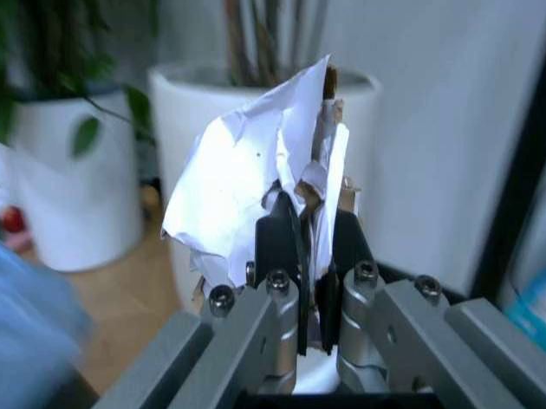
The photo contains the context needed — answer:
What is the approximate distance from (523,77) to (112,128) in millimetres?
1076

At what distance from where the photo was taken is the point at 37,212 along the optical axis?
87.6cm

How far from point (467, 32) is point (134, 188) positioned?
3.425ft

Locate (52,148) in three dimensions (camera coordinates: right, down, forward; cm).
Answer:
(-62.7, -11.9, 78.6)

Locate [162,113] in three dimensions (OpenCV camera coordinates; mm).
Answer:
(-176, -110, 446)

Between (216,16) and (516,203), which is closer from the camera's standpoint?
(516,203)

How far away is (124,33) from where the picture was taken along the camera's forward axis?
3.547ft

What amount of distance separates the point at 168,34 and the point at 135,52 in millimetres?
151

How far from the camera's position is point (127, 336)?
29.74 inches

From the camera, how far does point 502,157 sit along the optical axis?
66.7 centimetres

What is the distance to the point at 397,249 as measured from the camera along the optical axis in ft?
2.863

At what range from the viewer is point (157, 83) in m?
0.442

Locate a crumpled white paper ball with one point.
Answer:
[256, 181]

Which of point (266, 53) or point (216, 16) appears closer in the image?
point (266, 53)

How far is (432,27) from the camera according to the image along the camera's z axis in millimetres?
683

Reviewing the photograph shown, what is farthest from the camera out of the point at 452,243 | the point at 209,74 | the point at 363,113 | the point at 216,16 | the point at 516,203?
the point at 216,16

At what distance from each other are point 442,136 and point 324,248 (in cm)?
77.1

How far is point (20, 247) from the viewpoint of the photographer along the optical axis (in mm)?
984
